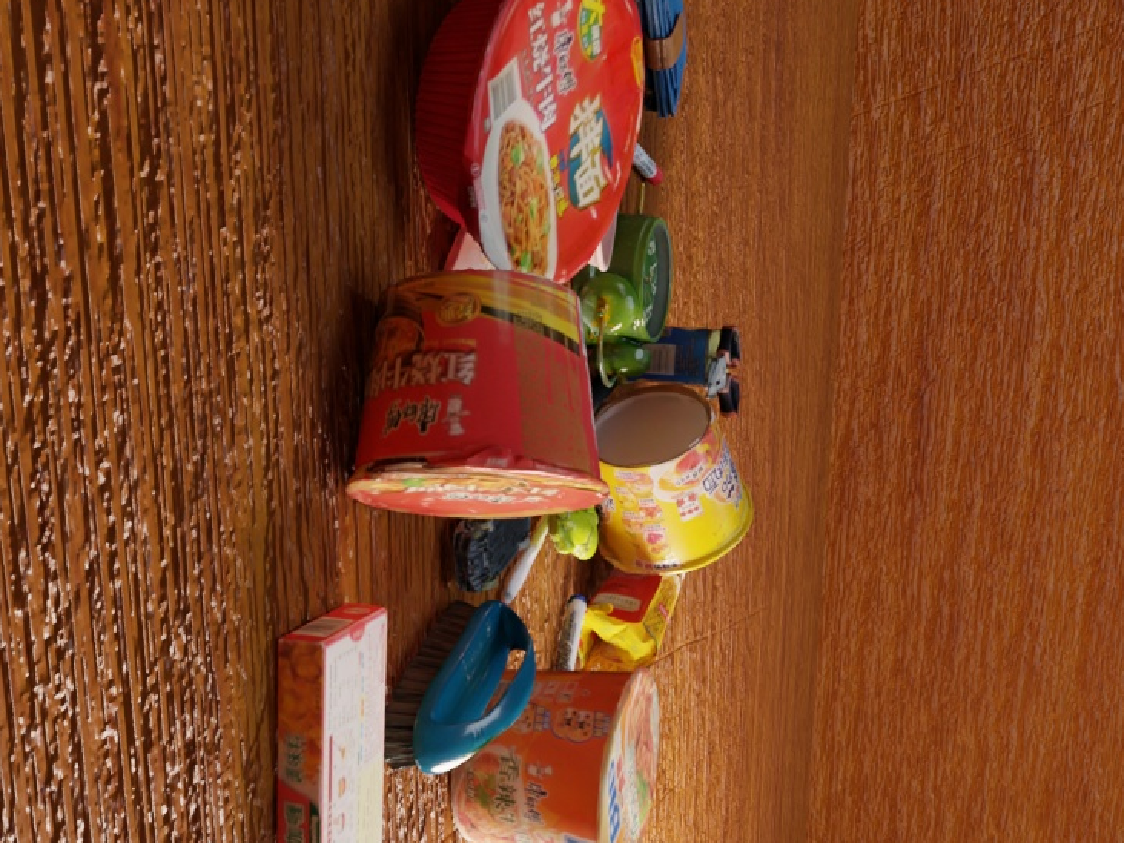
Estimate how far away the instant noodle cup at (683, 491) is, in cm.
118.2
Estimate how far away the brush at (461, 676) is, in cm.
84.5
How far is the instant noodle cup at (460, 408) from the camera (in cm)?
74.4
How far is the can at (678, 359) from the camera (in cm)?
127.6
